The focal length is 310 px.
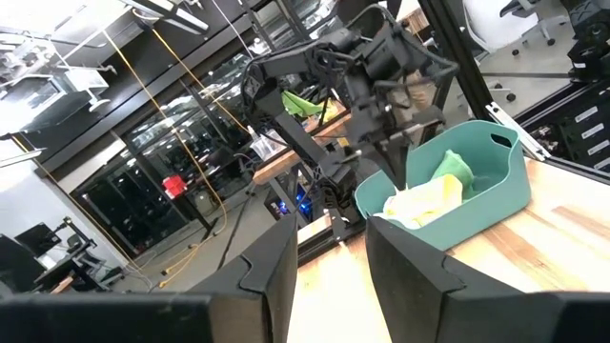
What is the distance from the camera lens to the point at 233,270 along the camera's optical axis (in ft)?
0.22

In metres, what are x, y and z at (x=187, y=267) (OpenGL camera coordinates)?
(-1.567, -1.215, -4.030)

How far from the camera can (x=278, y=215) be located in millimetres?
2705

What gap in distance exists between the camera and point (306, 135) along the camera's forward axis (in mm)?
692

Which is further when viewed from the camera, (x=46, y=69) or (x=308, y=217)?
(x=46, y=69)

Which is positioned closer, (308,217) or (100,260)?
(308,217)

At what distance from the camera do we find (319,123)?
2087 millimetres

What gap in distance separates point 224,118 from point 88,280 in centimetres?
266.9

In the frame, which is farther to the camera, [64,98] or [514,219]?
[64,98]

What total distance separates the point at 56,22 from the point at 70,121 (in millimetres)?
1650

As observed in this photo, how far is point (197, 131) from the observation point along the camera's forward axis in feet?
14.98

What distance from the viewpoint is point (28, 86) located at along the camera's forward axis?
3.46 metres

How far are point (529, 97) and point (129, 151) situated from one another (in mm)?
4957

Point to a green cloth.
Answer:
(457, 166)

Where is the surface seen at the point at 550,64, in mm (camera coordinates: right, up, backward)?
(2298, 1041, -2880)

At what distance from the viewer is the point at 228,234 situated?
4.17 metres

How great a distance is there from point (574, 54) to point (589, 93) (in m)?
0.09

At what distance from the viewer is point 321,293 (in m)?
0.62
